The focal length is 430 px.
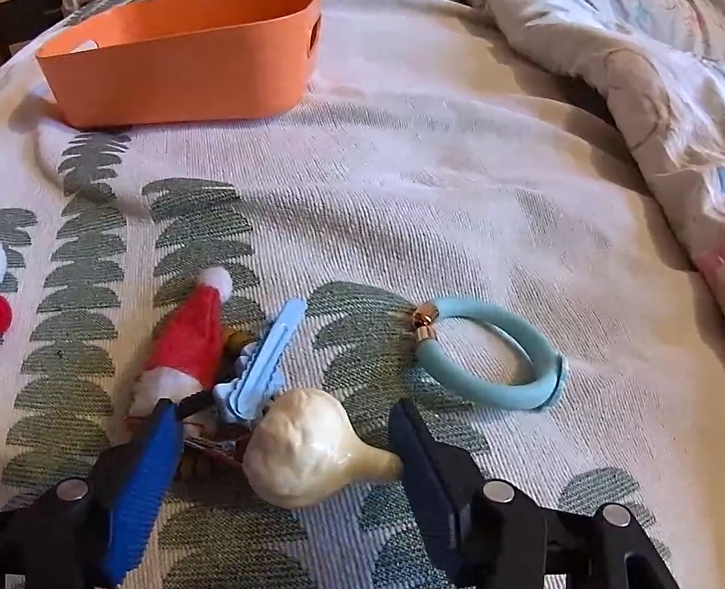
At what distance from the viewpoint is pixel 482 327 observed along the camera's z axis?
173mm

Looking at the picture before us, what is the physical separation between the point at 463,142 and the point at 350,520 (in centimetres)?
23.5

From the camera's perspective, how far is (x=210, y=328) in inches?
5.30

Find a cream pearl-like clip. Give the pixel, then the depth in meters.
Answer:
(313,457), 0.096 meters

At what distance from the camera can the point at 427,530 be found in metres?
0.08

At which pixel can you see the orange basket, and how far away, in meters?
(181,60), 0.204 meters

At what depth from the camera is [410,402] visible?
11.1 centimetres

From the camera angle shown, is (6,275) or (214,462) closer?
(214,462)

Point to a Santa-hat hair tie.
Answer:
[189, 346]

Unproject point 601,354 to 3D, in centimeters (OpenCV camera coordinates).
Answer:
(10.9, 2.6, 17.1)

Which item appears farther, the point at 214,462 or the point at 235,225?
the point at 235,225

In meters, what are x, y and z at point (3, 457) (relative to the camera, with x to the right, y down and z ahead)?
(-0.129, 0.062, 0.109)

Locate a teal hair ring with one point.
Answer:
[490,354]

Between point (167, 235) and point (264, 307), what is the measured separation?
69 millimetres

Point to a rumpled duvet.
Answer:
[640, 60]

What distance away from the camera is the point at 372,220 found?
7.39 inches

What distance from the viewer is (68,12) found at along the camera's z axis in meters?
0.57

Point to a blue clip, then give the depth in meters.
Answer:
(262, 359), 0.124 meters

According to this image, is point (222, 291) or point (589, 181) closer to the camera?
point (222, 291)

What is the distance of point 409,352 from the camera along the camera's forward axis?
15.4cm

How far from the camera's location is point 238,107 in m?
0.24

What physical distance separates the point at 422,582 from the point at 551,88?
436mm

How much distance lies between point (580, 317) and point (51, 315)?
24.2 centimetres
